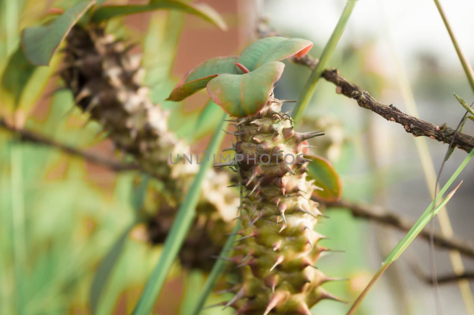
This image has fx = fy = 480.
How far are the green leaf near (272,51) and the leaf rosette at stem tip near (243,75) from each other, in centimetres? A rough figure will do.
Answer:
Approximately 2 cm.
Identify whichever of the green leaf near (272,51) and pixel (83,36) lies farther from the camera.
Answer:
Pixel (83,36).
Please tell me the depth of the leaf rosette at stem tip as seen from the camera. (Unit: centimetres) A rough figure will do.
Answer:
Approximately 17 cm.
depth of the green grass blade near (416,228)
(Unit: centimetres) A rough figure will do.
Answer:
Approximately 18 cm.
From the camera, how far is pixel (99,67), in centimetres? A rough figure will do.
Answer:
Approximately 27 cm.
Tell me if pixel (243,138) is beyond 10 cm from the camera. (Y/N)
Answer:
Y.
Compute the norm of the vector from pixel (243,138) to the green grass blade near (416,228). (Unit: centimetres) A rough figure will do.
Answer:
Approximately 8 cm.
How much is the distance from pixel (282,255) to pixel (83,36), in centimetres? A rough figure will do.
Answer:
Approximately 16 cm.
